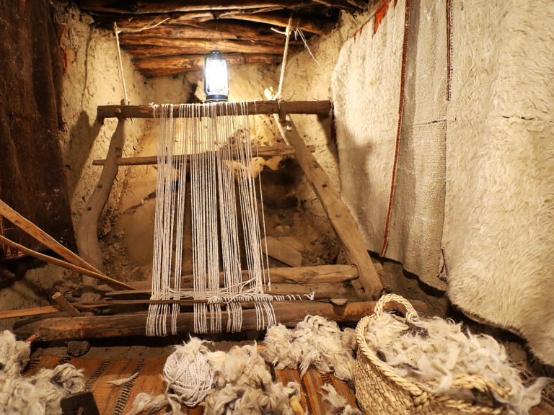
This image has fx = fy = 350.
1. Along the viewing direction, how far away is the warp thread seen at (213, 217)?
164.7 cm
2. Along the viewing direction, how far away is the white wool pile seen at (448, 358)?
91.6 cm
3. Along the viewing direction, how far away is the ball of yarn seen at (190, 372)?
116.6 cm
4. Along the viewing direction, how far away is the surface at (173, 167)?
175.9 cm
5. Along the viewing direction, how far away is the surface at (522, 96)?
103.1 cm
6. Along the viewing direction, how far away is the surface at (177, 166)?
178.0 cm
